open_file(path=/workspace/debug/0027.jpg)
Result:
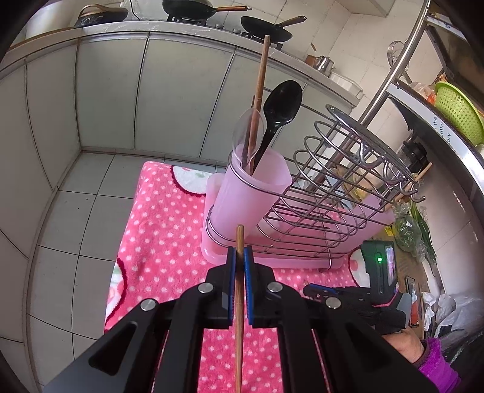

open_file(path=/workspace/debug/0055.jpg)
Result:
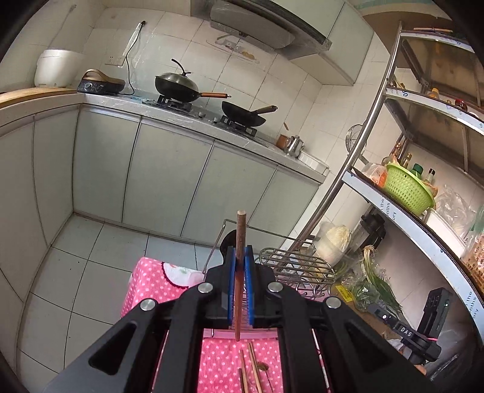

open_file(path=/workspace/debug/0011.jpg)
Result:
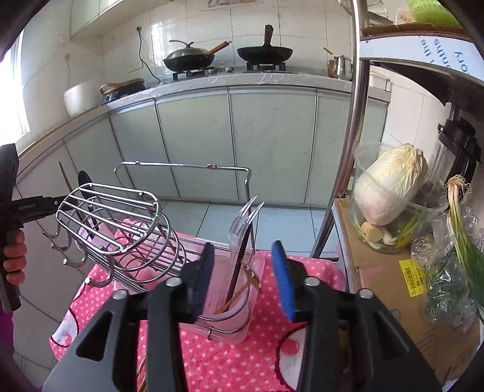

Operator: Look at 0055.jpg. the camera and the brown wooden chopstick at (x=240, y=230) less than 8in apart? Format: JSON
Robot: {"result": true}
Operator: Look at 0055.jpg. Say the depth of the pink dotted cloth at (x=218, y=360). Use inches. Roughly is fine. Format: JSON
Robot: {"result_in": 11}
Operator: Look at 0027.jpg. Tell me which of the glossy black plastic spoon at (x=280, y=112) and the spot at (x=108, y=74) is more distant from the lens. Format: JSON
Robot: {"result": "spot at (x=108, y=74)"}
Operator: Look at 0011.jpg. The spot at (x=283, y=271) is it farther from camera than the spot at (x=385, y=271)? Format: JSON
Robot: {"result": false}
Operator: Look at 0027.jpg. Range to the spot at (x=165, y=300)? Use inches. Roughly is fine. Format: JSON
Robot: {"result_in": 8}
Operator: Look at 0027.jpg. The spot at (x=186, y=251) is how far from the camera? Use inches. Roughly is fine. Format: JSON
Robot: {"result_in": 10}
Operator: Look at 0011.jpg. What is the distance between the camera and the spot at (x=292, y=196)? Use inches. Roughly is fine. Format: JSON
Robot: {"result_in": 43}
